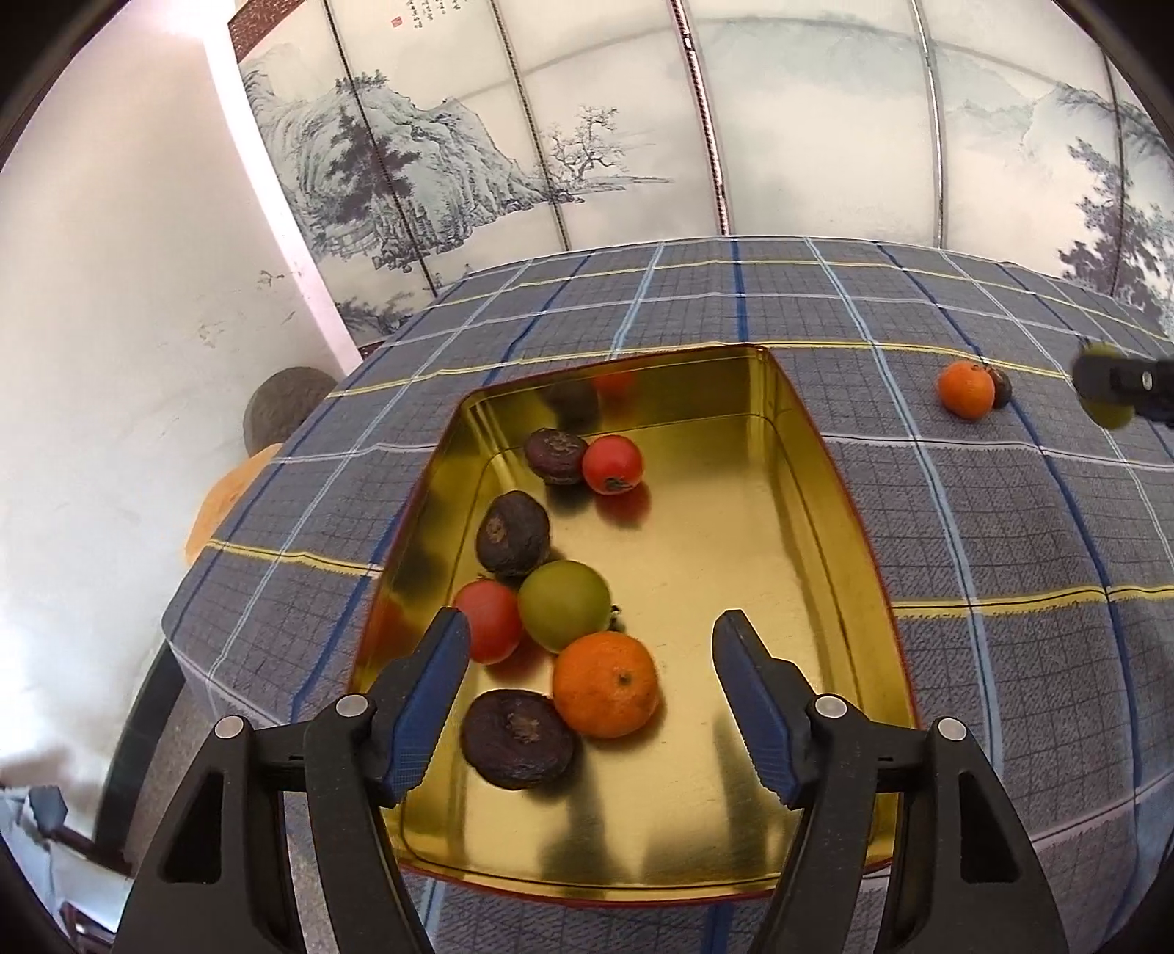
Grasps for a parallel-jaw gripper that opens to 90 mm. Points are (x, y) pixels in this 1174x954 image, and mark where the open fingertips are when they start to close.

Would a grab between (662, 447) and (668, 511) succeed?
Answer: No

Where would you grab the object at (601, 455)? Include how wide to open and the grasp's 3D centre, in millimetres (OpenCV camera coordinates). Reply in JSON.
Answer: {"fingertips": [[550, 491], [685, 467]], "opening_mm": 72, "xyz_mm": [15, -9, 236]}

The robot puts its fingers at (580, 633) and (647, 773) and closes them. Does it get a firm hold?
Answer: Yes

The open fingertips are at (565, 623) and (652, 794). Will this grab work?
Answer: Yes

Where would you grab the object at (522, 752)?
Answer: [[544, 663], [605, 793]]

